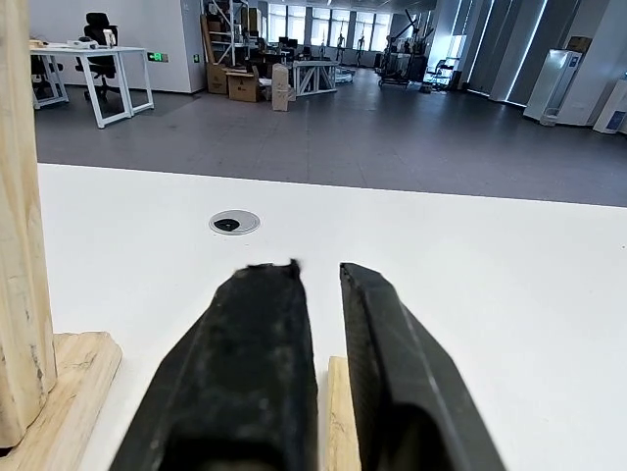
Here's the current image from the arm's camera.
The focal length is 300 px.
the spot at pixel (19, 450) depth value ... 5.2 inches.
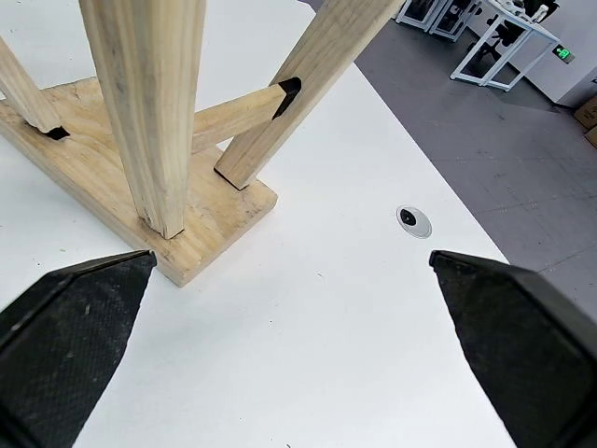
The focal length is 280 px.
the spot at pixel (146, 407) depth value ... 7.6 inches.
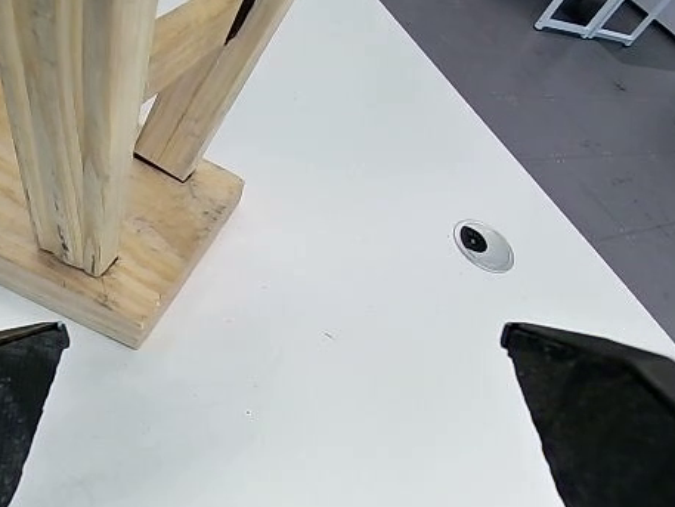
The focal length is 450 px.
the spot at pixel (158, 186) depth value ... 10.7 inches.
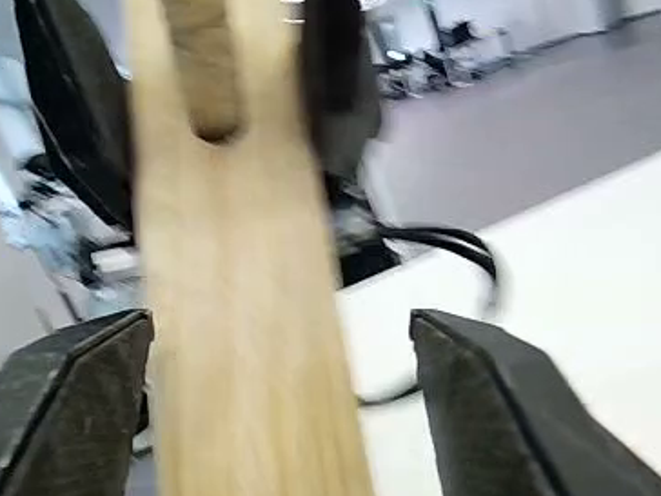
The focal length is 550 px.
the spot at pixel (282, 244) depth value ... 4.4 inches.
